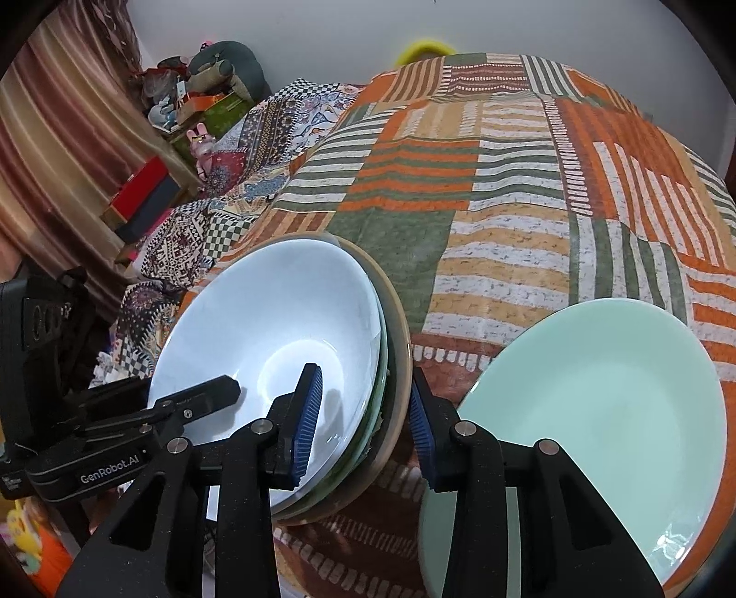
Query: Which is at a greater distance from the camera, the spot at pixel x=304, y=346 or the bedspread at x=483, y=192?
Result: The bedspread at x=483, y=192.
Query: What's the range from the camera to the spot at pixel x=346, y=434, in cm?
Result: 8.9 cm.
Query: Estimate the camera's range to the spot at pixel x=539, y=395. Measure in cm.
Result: 11.0 cm.
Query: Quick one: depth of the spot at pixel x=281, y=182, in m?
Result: 0.605 m.
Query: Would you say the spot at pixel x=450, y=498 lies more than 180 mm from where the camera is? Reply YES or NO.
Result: NO.
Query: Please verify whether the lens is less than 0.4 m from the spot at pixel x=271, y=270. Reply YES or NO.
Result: YES.
